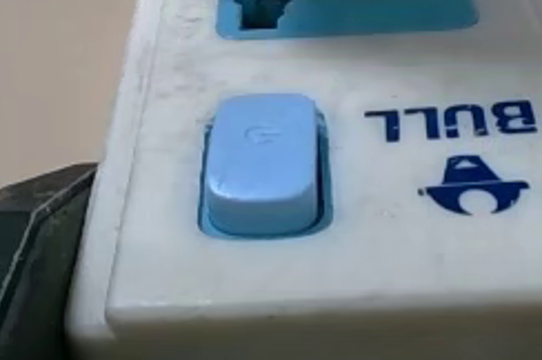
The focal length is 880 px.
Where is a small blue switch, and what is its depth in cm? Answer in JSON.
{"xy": [265, 138], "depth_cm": 8.4}
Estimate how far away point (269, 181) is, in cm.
7.9
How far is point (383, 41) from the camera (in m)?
0.10
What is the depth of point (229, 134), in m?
0.08
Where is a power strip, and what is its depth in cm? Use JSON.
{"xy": [374, 243], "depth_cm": 7.7}
